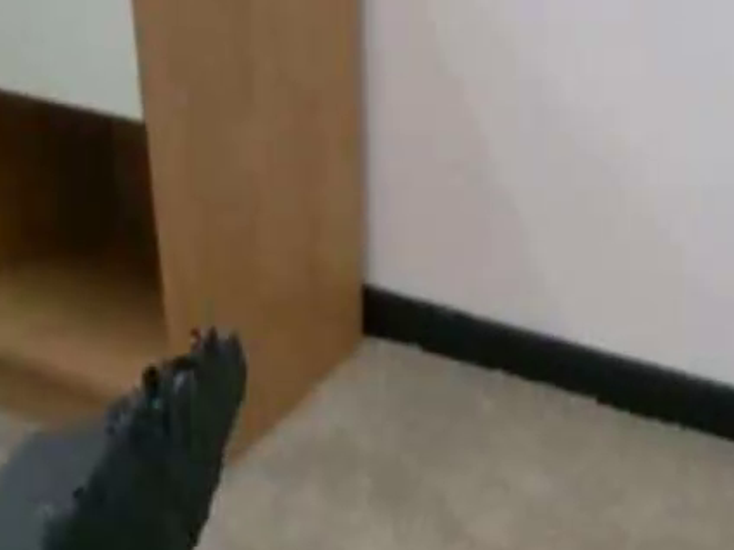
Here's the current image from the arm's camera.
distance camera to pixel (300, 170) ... 0.948 m
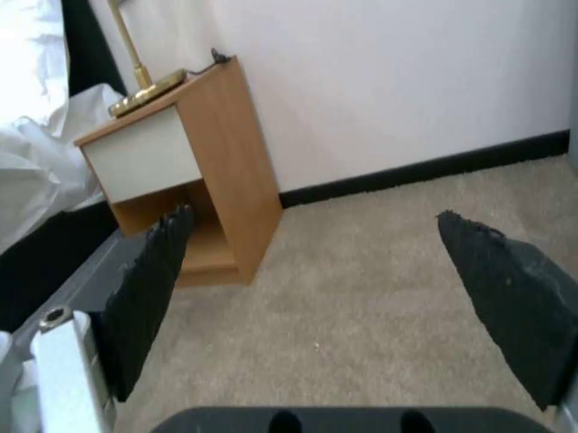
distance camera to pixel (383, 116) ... 0.871 m
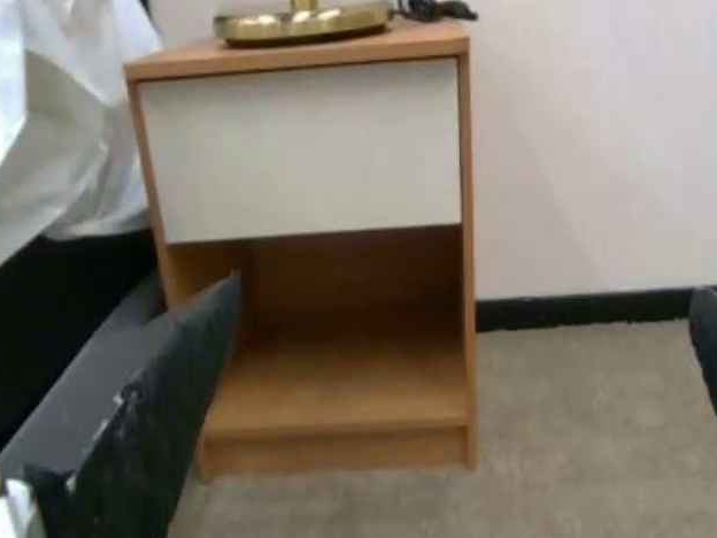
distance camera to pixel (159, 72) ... 0.678 m
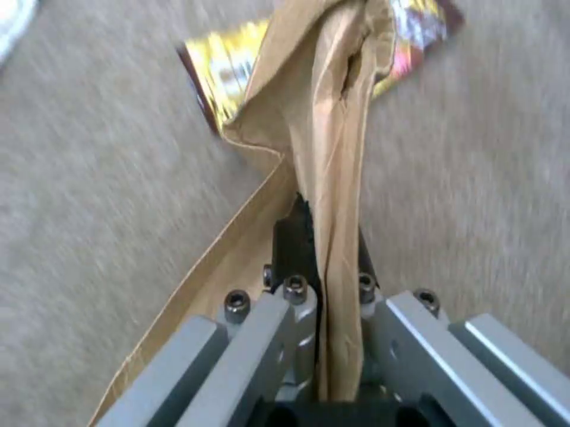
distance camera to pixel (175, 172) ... 0.206 m
